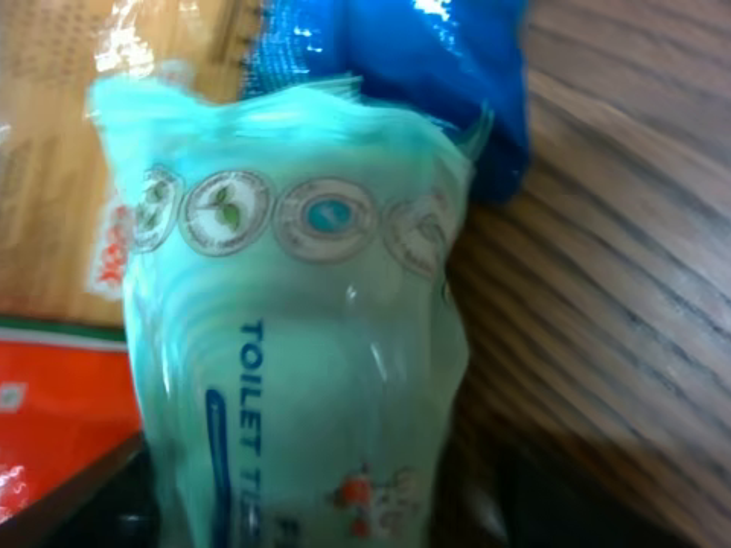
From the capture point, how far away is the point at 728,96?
93 mm

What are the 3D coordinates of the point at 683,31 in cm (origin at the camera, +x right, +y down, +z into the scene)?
(5.9, -4.5, 9.6)

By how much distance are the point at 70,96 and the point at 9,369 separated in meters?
0.055

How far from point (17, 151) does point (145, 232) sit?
0.118ft

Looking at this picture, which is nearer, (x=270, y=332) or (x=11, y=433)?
(x=270, y=332)

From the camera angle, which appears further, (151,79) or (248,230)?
(151,79)

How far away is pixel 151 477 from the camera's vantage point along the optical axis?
81mm

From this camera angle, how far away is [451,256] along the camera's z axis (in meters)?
0.109

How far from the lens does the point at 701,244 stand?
0.094 meters

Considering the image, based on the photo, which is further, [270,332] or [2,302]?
[2,302]

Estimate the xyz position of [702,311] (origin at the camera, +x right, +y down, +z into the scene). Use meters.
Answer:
(0.061, 0.007, 0.094)

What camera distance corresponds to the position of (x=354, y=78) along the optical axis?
0.274 ft

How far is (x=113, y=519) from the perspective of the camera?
0.229ft

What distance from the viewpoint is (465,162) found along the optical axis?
79mm

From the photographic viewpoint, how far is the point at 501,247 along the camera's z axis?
106 millimetres

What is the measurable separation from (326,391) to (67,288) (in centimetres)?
6.2

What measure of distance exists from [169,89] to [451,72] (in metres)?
0.049

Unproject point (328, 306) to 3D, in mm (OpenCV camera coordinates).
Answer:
(-5, 5, 68)

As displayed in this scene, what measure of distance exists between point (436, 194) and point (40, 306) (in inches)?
3.14

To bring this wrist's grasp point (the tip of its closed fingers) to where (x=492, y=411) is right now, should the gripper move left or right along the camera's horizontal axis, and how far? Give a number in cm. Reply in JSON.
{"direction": "right", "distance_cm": 3.4}

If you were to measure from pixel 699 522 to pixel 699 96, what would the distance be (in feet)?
0.255

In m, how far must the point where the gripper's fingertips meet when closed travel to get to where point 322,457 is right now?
0.026

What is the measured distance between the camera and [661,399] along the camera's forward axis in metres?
0.096

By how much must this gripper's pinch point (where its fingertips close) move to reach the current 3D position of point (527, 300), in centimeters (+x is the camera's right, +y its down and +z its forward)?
(4.0, -2.9, 0.9)

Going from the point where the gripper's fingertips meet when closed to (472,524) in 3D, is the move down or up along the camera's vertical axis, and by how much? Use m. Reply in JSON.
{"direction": "down", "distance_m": 0.019}
